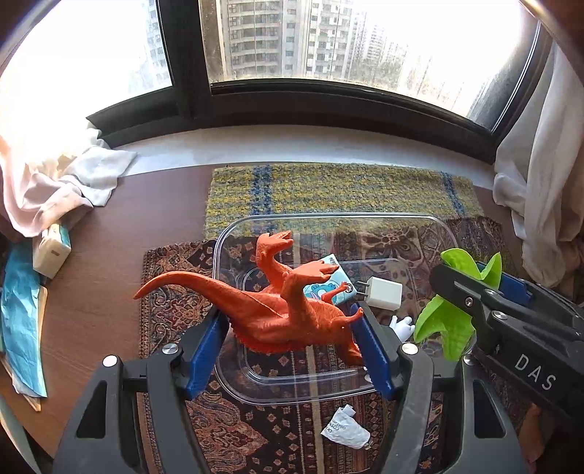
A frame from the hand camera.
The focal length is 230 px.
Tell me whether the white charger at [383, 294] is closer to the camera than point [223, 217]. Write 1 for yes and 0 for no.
1

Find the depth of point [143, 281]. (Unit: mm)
Approx. 255mm.

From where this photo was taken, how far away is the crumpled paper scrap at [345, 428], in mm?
Approx. 175mm.

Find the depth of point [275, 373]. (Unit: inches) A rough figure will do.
Approx. 8in.

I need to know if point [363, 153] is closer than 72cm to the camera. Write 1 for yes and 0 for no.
1

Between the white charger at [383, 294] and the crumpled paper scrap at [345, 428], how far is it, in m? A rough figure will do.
Approx. 0.16m.

